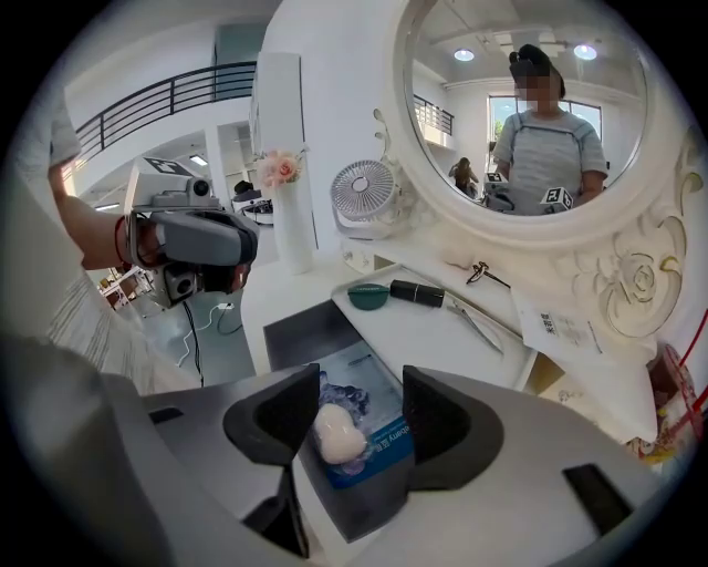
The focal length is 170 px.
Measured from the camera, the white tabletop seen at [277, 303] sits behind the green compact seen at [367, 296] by 13.0 centimetres.
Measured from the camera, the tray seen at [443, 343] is 16.2 centimetres away.
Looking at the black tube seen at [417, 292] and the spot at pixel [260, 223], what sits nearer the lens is the black tube seen at [417, 292].
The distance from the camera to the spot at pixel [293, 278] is 43.8 centimetres.
